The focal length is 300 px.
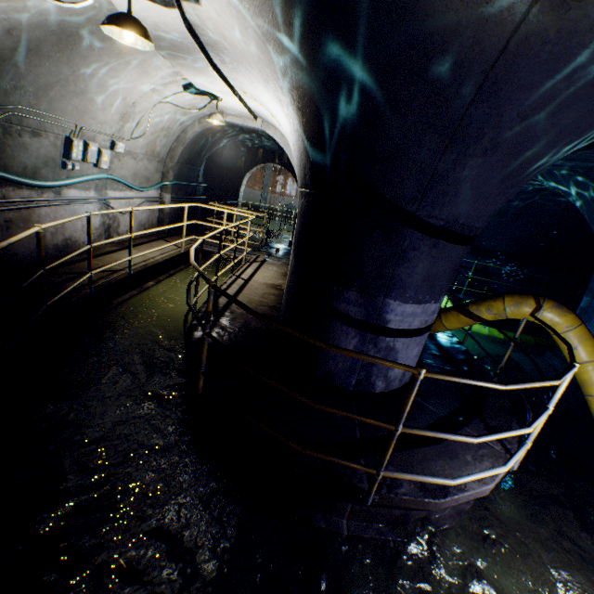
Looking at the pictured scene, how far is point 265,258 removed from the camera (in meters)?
9.48

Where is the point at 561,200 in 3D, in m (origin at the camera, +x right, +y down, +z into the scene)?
(8.44, -3.07, 9.49)

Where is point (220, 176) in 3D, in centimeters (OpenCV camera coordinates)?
(-390, -611, 1511)

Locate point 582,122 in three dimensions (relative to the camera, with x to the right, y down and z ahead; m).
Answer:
(2.38, -1.46, 2.47)

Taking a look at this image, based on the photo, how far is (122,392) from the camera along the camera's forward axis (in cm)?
429

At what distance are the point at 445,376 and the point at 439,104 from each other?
6.77ft

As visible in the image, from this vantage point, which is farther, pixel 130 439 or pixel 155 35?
pixel 155 35

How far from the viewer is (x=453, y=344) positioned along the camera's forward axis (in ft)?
19.5

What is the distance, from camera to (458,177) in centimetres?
271

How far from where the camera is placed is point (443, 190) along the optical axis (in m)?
2.80

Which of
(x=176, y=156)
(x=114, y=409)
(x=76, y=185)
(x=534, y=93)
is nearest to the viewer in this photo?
(x=534, y=93)

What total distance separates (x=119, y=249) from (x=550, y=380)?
820 centimetres

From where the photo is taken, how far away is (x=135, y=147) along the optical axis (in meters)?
7.32

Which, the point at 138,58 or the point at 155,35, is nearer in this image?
the point at 155,35

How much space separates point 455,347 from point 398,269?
139 inches

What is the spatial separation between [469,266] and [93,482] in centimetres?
1260

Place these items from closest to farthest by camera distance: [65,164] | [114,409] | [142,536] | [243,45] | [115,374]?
1. [142,536]
2. [243,45]
3. [114,409]
4. [115,374]
5. [65,164]

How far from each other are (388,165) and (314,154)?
0.92 metres

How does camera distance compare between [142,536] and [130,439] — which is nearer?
[142,536]

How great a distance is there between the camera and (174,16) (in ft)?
11.1

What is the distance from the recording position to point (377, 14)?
6.59 feet

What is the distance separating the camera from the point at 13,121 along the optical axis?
439 cm

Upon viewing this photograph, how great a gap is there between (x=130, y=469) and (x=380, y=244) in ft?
12.0
